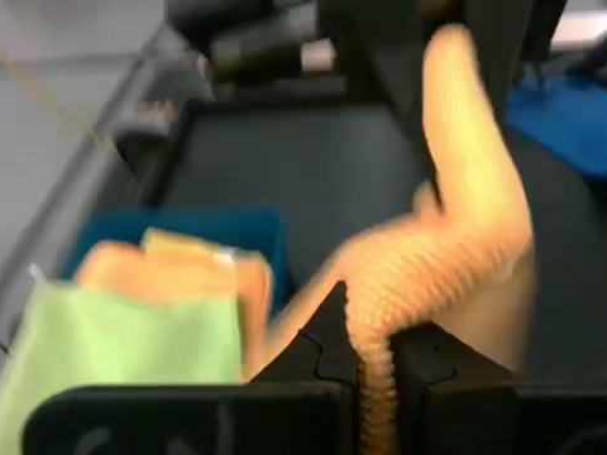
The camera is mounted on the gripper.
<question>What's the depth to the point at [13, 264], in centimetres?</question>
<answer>approx. 155.3 centimetres</answer>
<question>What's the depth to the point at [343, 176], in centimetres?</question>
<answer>approx. 44.5 centimetres</answer>
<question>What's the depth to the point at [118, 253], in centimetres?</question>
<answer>approx. 35.9 centimetres</answer>
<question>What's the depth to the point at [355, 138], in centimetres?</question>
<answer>approx. 47.7 centimetres</answer>
